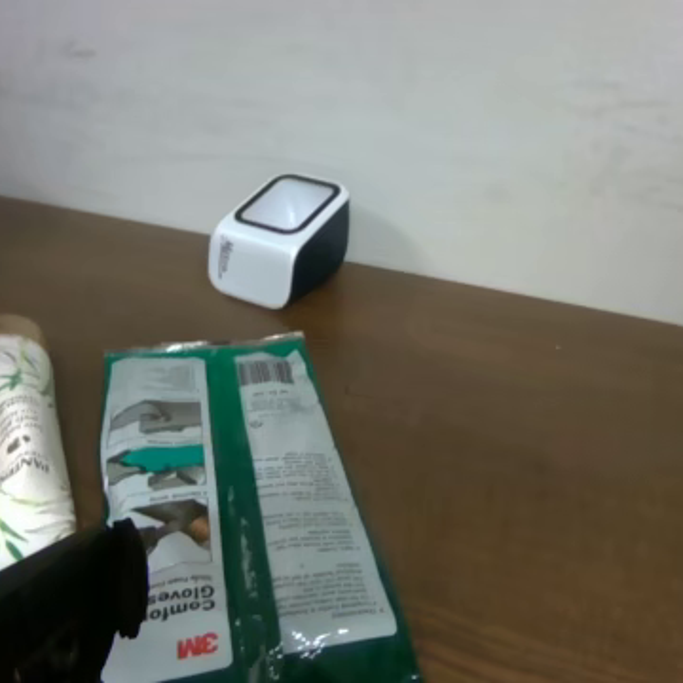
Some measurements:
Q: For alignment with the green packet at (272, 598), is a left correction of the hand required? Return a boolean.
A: True
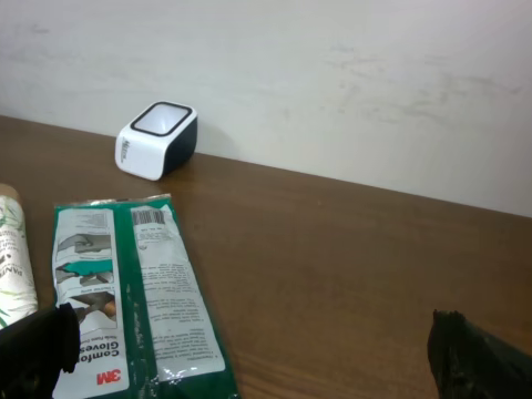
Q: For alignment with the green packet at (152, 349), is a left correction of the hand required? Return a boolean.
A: True
